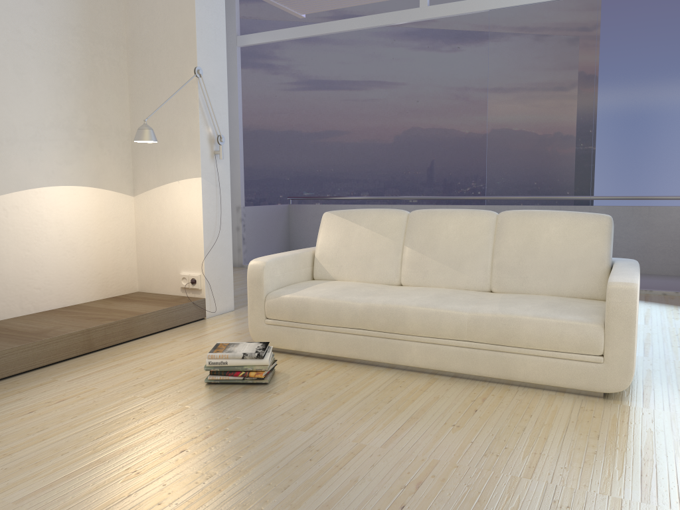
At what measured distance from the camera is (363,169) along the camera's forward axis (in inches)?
442

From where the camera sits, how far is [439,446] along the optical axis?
89.7 inches

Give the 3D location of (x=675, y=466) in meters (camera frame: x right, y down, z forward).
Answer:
(1.19, 0.75, 2.10)

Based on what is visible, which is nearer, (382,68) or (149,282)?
(149,282)

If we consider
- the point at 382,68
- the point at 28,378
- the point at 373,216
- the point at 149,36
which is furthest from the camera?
the point at 382,68

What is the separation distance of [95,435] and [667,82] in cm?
532

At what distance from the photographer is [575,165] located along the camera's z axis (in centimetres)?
564

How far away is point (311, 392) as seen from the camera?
2.89 m

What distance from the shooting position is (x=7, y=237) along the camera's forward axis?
3.85 metres

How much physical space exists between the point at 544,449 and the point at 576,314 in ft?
2.79

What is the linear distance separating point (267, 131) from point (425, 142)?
308 centimetres

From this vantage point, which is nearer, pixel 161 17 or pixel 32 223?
pixel 32 223

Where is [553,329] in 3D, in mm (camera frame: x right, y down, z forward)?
(1022, 354, 2818)

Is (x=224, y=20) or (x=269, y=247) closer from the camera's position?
(x=224, y=20)

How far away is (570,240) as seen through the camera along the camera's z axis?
3325 millimetres

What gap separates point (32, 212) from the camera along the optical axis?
3999mm

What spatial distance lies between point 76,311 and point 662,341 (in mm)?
3923

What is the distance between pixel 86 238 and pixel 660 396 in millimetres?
3850

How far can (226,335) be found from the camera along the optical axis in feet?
13.3

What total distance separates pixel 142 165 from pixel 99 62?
816 millimetres

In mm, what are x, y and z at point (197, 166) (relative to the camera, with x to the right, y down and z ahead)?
(-1075, -669, 4444)

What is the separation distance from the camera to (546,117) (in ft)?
18.7

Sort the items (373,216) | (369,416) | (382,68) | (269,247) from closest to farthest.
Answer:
(369,416), (373,216), (269,247), (382,68)
